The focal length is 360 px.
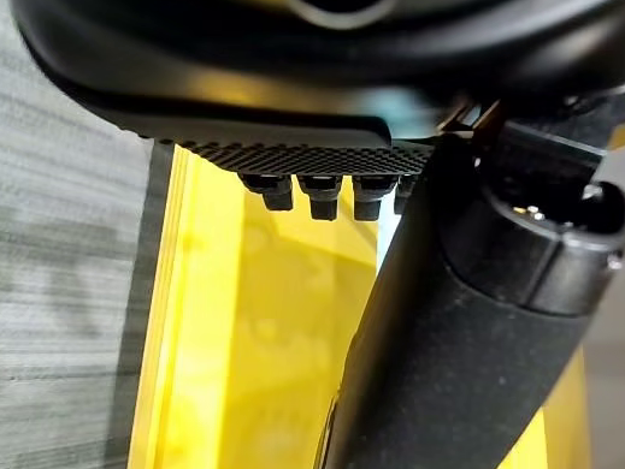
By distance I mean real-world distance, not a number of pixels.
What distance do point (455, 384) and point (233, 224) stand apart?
1.744ft

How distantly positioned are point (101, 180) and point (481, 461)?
673mm

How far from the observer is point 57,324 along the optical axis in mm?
566

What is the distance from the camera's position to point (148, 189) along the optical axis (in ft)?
2.208

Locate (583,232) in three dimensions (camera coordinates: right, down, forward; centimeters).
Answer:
(4.6, 0.0, 5.7)

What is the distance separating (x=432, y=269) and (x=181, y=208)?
1.766ft

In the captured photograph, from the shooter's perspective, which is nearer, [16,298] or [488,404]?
[488,404]

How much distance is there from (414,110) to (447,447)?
7.6 cm

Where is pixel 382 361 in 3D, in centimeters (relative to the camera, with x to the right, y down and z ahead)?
(1.6, 2.9, 8.2)

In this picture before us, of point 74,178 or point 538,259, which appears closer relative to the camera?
point 538,259

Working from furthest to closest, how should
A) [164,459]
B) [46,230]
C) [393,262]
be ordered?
[46,230] → [164,459] → [393,262]

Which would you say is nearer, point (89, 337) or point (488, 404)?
point (488, 404)

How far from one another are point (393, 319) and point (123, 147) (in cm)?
67.9

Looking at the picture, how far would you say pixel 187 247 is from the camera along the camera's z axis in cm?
53.9

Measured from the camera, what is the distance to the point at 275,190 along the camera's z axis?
15.5 centimetres

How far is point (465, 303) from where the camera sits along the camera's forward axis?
6.7 cm

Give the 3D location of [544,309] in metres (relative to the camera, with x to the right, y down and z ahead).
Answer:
(0.042, 0.014, 0.062)

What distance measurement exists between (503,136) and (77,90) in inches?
2.85

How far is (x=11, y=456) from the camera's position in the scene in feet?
1.682

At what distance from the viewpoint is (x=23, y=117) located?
0.567m

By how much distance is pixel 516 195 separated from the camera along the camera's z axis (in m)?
0.061

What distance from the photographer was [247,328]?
1.901ft

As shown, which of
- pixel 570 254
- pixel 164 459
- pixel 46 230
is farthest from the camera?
pixel 46 230
